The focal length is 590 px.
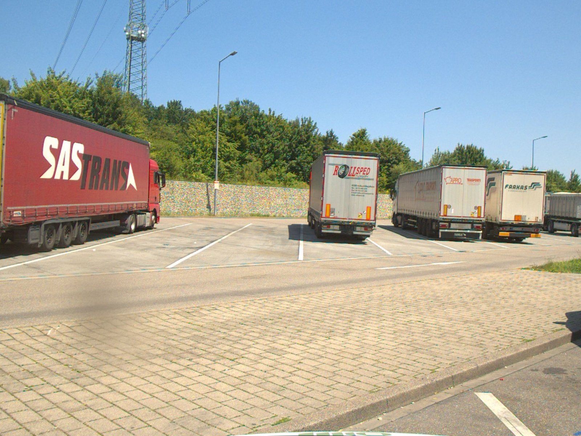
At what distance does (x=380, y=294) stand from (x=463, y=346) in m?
3.51

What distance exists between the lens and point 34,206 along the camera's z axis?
16702 mm

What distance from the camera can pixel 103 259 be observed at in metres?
16.7

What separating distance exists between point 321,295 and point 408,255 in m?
13.3

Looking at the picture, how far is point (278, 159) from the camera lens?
5760 cm

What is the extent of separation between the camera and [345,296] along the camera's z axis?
9709 millimetres

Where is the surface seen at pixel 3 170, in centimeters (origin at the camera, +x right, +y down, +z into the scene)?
(-713, -111, 1486)

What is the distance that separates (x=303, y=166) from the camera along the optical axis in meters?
59.3

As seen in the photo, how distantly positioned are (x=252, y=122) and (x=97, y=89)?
51.5ft

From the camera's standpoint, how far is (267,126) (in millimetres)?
57575

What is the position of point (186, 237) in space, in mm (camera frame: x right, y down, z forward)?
(-4536, 805, 25797)

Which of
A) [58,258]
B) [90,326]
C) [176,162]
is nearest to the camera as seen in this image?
[90,326]

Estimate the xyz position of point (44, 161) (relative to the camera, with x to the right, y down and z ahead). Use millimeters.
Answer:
(-7041, -1556, 17106)

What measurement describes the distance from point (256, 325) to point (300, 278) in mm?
6265

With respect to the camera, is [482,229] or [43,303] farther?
[482,229]

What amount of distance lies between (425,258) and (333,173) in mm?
7655

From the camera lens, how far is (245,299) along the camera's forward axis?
990 centimetres

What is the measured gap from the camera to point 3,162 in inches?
584

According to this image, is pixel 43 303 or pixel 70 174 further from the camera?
pixel 70 174

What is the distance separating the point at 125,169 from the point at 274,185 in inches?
1230

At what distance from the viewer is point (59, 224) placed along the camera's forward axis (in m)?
18.5

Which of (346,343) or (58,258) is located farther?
(58,258)

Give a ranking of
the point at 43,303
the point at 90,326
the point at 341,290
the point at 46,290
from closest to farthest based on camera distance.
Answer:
the point at 90,326, the point at 43,303, the point at 341,290, the point at 46,290
